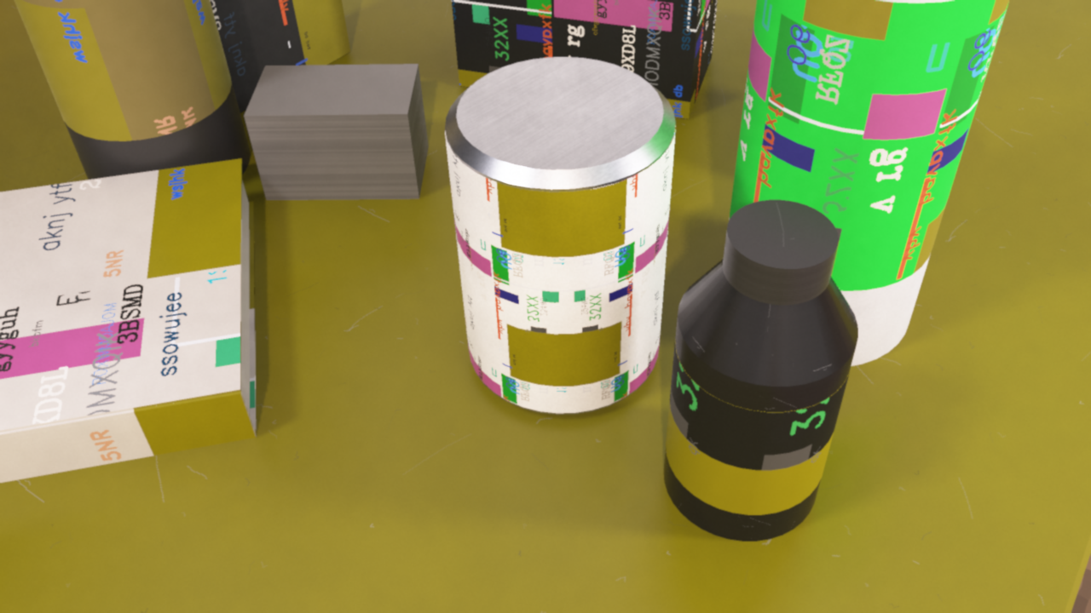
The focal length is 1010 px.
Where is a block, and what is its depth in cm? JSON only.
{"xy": [339, 132], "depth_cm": 44.8}
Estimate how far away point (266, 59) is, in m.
0.527
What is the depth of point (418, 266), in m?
0.438
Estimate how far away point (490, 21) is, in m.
0.511
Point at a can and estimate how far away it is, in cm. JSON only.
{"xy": [562, 229], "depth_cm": 31.0}
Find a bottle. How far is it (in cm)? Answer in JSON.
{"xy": [759, 375], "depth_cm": 28.1}
